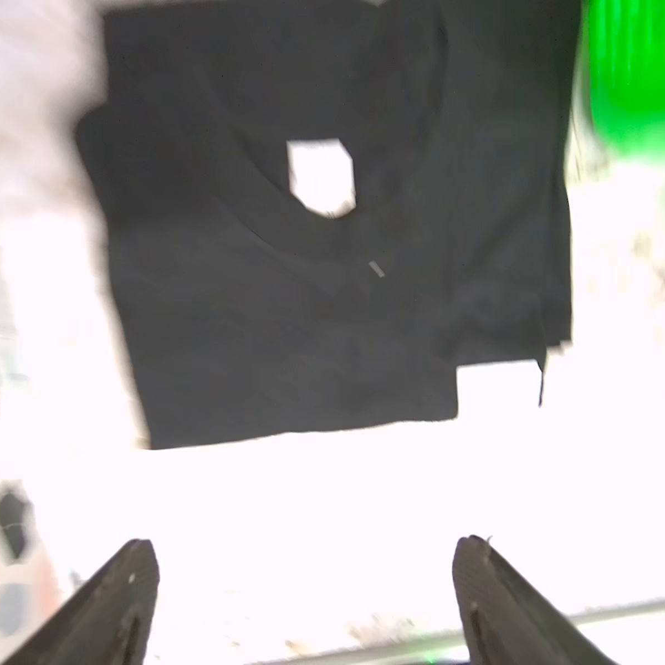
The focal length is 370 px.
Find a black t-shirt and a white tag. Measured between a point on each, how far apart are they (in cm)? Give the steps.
Black t-shirt: at (299, 322), depth ~ 23.9 cm
White tag: at (321, 162), depth ~ 22.0 cm
Difference in the image plane ~ 8.9 cm
Depth difference = 23.9 - 22.0 = 1.9 cm
Distance = sqrt(difference in the image plane**2 + depth difference**2) = sqrt(8.9**2 + 1.9**2) = 9.1 cm
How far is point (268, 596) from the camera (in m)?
0.278
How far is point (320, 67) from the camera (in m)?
0.210
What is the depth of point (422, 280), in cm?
23.9
